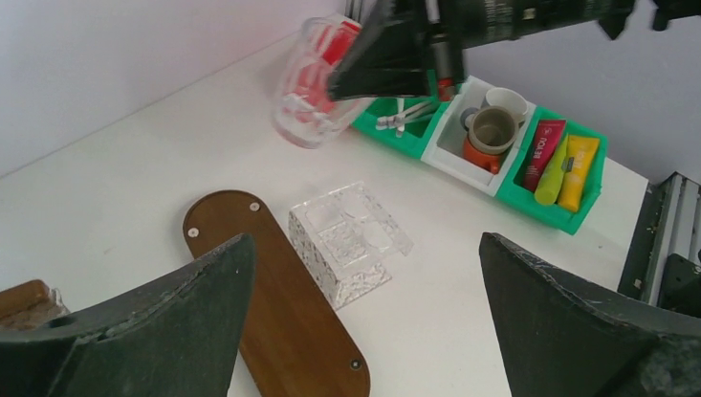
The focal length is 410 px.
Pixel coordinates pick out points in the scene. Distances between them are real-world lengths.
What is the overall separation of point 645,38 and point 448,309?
549 millimetres

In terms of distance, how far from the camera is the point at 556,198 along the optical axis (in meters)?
0.567

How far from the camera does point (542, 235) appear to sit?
0.581m

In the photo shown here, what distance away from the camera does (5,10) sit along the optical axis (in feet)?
1.410

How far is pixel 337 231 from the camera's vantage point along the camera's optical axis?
447mm

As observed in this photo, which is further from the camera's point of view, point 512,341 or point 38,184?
point 38,184

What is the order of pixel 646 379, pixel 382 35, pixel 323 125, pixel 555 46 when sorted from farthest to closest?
1. pixel 555 46
2. pixel 323 125
3. pixel 382 35
4. pixel 646 379

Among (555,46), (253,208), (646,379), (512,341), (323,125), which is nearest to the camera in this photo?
(646,379)

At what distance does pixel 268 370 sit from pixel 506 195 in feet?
1.272

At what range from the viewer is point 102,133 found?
59.1cm

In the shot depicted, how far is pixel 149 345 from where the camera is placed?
0.081 meters

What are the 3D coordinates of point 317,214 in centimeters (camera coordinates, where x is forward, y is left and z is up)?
(45.9, 3.5, -1.8)

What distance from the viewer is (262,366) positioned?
0.400 meters

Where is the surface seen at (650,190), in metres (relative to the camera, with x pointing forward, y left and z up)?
(0.701, -0.537, 0.014)

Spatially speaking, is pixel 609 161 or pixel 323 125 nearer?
pixel 323 125

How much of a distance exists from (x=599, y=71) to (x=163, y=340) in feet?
2.686

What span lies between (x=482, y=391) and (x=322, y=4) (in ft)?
2.482

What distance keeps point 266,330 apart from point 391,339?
0.454 feet

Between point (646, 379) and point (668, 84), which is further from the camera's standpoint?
point (668, 84)

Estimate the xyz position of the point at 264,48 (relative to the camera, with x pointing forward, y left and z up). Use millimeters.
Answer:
(773, 160, 281)

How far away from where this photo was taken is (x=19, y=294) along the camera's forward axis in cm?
36.1

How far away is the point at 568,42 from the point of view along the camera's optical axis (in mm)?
702
